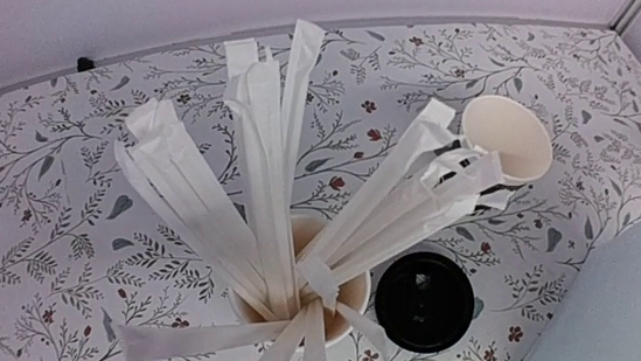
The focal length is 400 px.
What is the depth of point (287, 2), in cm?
48.1
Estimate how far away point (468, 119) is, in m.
0.334
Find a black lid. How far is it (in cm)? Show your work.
Position in the image: (425, 292)
Endpoints: (424, 252), (424, 352)
Span in pixels = 352 − 252 = 100 px
Actual span ≈ 8.8 cm
Depth = focal length × actual span ÷ span in pixels = 400 × 8.8 ÷ 100 = 35.2 cm
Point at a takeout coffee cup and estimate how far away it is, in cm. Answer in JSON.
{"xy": [497, 124], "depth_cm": 35.6}
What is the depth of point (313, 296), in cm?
26.3
